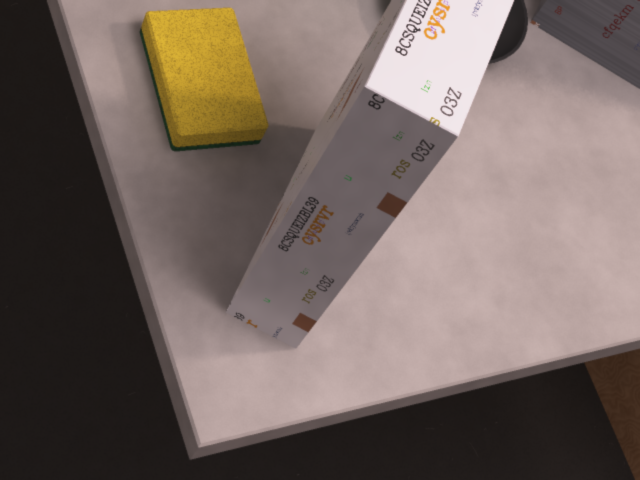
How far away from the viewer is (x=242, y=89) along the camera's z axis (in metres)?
1.034

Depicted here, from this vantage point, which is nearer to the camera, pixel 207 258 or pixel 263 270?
pixel 263 270

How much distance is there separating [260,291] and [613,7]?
43.0cm

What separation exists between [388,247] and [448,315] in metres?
0.070

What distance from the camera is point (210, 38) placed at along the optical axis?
104.7 cm

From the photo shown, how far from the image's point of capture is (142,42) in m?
1.056

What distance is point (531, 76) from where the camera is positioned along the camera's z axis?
1.170 meters

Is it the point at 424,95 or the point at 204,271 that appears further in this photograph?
the point at 204,271

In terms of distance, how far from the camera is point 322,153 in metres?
0.790

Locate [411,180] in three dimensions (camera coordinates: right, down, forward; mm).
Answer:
(52, -34, 772)

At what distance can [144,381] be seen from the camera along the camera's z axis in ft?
6.366

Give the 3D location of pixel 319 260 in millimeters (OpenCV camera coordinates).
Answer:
(0, 13, 872)

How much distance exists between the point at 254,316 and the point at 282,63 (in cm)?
23.8

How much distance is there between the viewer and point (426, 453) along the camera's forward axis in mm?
2029

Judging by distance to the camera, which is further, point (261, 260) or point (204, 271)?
point (204, 271)

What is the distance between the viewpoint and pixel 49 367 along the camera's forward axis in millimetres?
1905

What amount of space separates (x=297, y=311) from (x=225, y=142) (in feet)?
0.547
